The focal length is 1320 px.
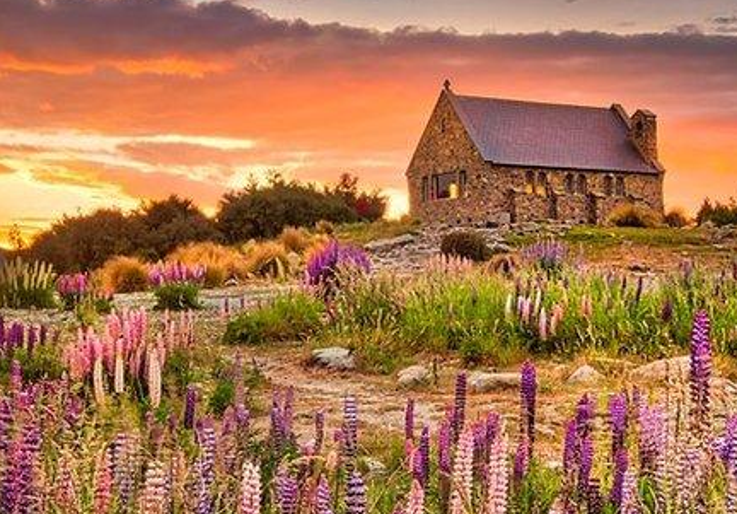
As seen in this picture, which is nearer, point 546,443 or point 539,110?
point 546,443

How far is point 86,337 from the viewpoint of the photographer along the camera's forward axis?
10957 millimetres

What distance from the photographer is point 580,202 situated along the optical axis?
2883 inches

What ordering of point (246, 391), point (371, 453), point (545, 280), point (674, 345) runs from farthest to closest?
point (545, 280) > point (674, 345) > point (246, 391) > point (371, 453)

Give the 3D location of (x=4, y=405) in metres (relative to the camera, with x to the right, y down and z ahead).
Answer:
(-1.79, 0.73, 6.34)

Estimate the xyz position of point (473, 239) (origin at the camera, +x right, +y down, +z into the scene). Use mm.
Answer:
(2651, -417, 33865)

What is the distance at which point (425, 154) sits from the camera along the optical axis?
75.5 meters

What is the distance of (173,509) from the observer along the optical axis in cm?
573

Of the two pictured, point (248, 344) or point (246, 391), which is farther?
point (248, 344)

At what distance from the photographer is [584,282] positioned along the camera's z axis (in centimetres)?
1829

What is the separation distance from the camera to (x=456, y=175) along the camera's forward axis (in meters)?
72.7

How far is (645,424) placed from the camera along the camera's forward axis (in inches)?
267

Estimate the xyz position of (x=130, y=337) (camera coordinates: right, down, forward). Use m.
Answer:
(-1.97, 0.66, 10.78)

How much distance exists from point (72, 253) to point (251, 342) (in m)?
26.2

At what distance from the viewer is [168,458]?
19.5 ft

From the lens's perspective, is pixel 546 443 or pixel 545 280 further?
pixel 545 280

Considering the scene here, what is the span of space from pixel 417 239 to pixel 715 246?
30.7 feet

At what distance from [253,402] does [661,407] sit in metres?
4.76

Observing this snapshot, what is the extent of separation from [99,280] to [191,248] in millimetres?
11090

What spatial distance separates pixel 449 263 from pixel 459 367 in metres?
6.77

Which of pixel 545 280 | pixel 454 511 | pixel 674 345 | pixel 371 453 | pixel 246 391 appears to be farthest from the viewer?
pixel 545 280

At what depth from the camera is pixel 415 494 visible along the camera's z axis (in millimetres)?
4863

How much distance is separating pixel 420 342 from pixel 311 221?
3712 centimetres
